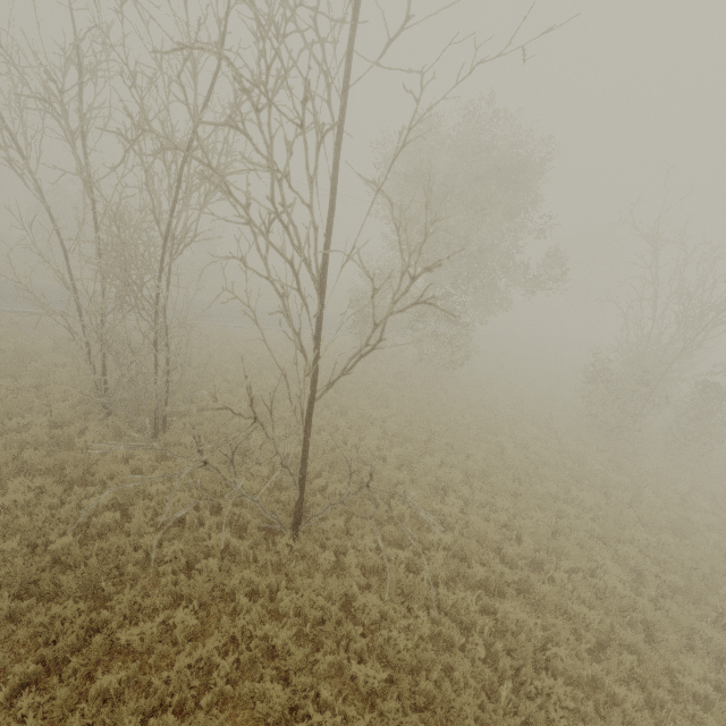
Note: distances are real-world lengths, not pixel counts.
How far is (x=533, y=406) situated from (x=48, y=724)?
20.2m

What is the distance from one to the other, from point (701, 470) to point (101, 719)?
71.0 feet

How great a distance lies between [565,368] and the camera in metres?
28.8

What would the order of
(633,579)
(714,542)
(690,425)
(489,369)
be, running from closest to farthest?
(633,579) → (714,542) → (690,425) → (489,369)

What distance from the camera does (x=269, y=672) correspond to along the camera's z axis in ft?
19.3

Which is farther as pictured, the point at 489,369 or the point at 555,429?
the point at 489,369

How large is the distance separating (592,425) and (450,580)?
1352 cm

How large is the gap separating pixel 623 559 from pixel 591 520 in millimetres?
1803

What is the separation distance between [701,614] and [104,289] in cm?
1783

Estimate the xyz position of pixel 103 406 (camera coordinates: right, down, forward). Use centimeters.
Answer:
(-841, 142, 1178)

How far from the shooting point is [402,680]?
246 inches

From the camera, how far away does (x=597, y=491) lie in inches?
513

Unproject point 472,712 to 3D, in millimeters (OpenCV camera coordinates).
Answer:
(1750, 5596, 5805)

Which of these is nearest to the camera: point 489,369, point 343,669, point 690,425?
point 343,669

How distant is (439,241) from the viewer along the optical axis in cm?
1559

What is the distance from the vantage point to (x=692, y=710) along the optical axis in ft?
20.9

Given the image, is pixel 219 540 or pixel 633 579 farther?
pixel 633 579

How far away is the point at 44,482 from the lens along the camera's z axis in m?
8.57

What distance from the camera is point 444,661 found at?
669cm

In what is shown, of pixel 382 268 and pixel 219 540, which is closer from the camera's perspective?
pixel 219 540

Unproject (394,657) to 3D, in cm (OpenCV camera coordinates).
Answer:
(57, 541, 667)
